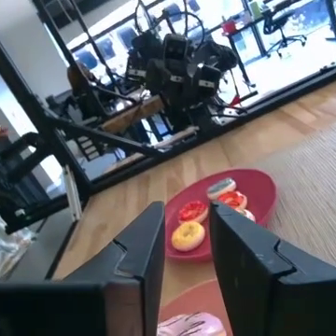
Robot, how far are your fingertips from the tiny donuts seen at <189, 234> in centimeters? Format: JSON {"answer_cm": 32.4}
